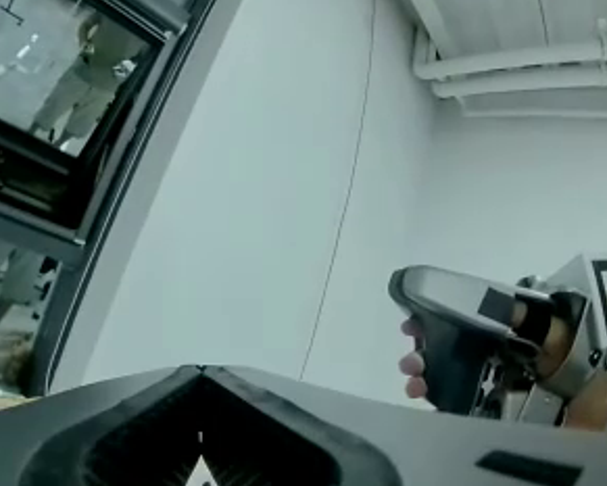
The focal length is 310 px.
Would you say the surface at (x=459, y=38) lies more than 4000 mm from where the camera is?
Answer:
nope
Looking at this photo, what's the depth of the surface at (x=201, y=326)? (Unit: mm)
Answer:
around 847 mm
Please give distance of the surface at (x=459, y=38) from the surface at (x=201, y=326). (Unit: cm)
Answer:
around 207.5 cm
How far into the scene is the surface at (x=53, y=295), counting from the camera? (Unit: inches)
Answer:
around 35.0 in
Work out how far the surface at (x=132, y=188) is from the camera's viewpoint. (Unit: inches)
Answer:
around 31.3 in
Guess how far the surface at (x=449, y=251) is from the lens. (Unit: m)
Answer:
around 1.780 m
